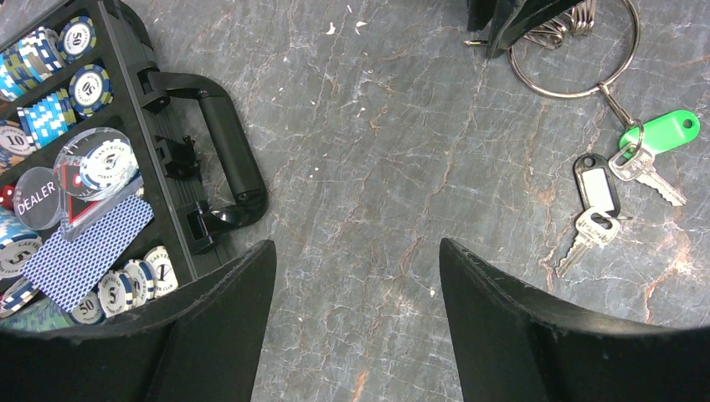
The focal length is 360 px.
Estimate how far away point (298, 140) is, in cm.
30.1
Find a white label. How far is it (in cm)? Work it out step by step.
Pixel: (593, 176)
Edge pixels: (592, 170), (603, 210)
Apparent size = sqrt((603 - 592)^2 + (210 - 170)^2) = 41 px
Physical size: about 2.9 cm
Distance = focal length * physical size / apparent size = 360 * 2.9 / 41 = 25.5 cm
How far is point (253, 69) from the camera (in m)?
0.316
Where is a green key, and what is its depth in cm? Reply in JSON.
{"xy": [671, 130], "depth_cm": 23.6}
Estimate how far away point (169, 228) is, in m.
0.254
